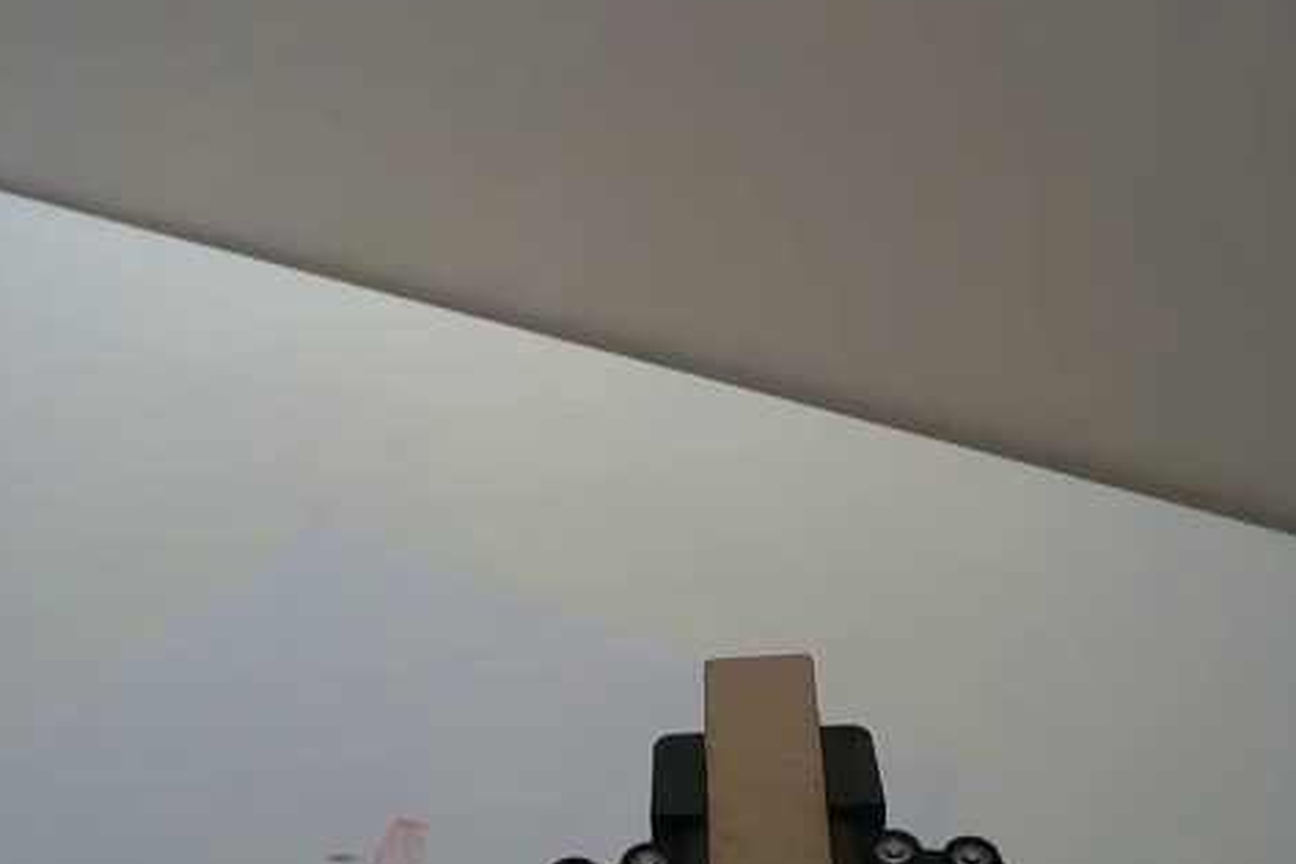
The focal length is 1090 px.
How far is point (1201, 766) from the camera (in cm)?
30.0
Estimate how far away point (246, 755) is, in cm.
26.9
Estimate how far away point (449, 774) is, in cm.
27.1
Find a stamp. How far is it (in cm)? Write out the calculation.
Location: (766, 774)
Edge pixels: (709, 823), (827, 817)
Size in pixels = √((827 − 709)² + (823 − 817)²) = 118 px
Actual size ≈ 1.7 cm
Distance = focal length × actual size ÷ size in pixels = 1090 × 1.7 ÷ 118 = 15.7 cm
